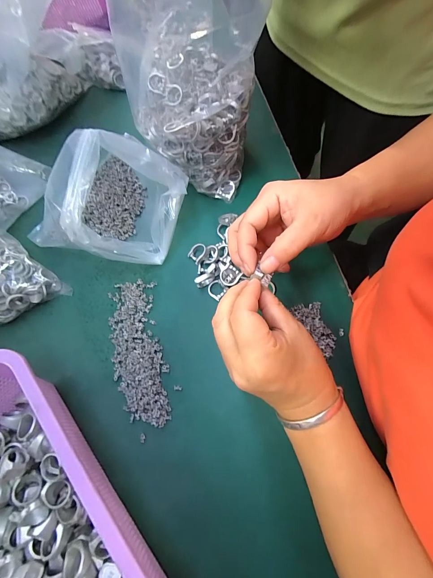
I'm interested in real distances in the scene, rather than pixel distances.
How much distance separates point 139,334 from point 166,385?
0.067 metres

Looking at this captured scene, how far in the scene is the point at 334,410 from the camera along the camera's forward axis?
0.650ft

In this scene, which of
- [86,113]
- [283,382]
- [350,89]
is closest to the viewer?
[283,382]

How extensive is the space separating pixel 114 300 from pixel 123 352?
69 mm

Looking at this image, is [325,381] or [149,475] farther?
[149,475]

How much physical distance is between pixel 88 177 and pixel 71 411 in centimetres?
25.2

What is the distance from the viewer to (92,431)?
295 mm

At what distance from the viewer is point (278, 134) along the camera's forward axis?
41.3 cm

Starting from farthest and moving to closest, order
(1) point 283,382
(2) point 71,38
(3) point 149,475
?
(2) point 71,38 > (3) point 149,475 > (1) point 283,382

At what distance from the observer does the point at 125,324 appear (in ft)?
1.078

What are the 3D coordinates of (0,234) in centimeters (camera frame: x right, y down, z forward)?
(-28.4, -7.2, 35.4)

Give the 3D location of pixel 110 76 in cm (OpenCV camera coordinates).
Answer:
(-17.8, -35.6, 45.4)

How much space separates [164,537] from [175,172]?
14.85 inches

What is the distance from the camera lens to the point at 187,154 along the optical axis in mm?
314

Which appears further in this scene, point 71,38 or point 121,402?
point 71,38

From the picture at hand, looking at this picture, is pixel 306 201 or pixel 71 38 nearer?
pixel 306 201

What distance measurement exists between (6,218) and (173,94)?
299 mm

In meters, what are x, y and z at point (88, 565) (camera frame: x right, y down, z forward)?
(-0.112, 0.242, 0.236)

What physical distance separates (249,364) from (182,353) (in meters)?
0.155

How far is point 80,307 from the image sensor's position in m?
0.350

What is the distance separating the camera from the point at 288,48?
1.205 ft

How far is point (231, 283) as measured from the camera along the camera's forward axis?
0.312 meters

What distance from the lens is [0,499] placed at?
0.847 ft
